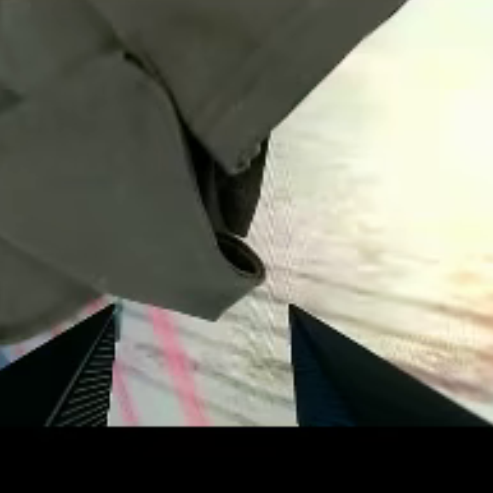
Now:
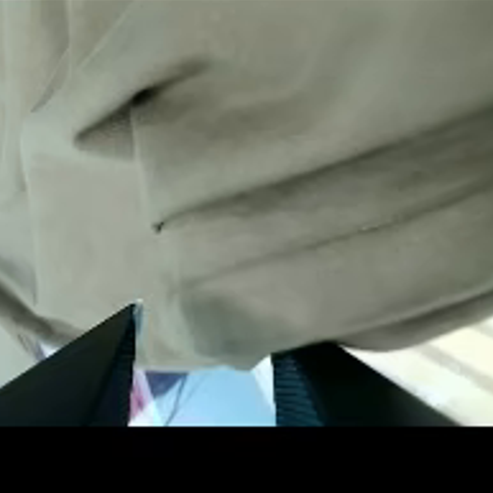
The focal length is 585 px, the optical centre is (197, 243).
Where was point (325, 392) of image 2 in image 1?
on the gripper
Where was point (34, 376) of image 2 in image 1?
on the gripper
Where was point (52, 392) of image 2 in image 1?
on the gripper
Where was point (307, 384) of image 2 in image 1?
on the gripper
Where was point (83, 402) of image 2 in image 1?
on the gripper
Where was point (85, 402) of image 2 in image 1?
on the gripper
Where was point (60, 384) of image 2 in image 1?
on the gripper
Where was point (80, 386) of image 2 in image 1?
on the gripper
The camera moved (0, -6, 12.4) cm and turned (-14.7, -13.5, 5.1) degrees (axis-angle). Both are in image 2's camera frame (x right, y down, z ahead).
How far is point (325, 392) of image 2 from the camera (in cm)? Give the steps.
Match in image 1: it moves with the camera, so can't triangulate
Estimated depth ≈ 13.7 cm
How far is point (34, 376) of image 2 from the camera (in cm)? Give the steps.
Match in image 1: it moves with the camera, so can't triangulate
Estimated depth ≈ 13.8 cm
